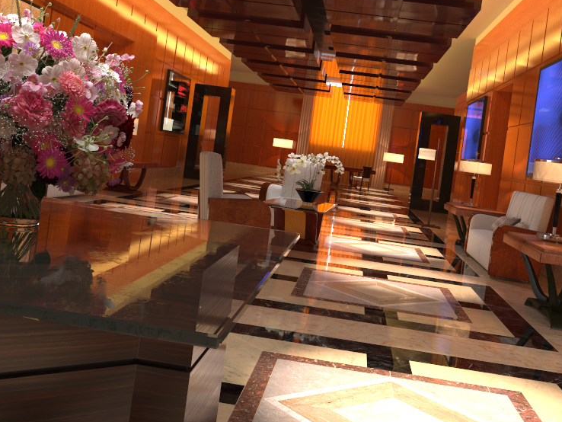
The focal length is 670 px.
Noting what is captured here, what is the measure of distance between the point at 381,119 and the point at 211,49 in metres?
10.8

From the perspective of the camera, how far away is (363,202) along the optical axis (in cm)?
1742

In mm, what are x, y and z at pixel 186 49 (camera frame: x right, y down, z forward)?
(-2382, -4072, 16869)

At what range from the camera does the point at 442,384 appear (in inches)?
137

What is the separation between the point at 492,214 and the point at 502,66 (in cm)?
364

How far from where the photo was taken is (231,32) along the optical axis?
13.4 m

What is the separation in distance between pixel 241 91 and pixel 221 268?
27804 mm

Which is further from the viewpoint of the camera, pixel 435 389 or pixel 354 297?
pixel 354 297

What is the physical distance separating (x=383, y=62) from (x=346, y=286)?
10.1 metres

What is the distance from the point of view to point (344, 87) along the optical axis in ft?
68.9

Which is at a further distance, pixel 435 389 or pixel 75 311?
pixel 435 389

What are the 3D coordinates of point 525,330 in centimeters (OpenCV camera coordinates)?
(178, 86, 495)

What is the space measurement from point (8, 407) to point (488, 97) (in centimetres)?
1207

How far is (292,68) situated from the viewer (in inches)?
712

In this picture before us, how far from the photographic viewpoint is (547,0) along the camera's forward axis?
9014 mm

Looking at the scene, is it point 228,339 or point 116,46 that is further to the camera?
point 116,46

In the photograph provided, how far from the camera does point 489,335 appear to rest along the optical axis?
4.64 meters

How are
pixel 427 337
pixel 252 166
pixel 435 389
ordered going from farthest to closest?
1. pixel 252 166
2. pixel 427 337
3. pixel 435 389

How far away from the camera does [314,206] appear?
7456 millimetres

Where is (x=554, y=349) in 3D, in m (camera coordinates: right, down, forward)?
(1.81, 0.91, 4.50)

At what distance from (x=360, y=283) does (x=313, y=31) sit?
12.1m

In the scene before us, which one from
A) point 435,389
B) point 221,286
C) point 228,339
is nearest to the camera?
point 221,286

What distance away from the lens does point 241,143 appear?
1148 inches
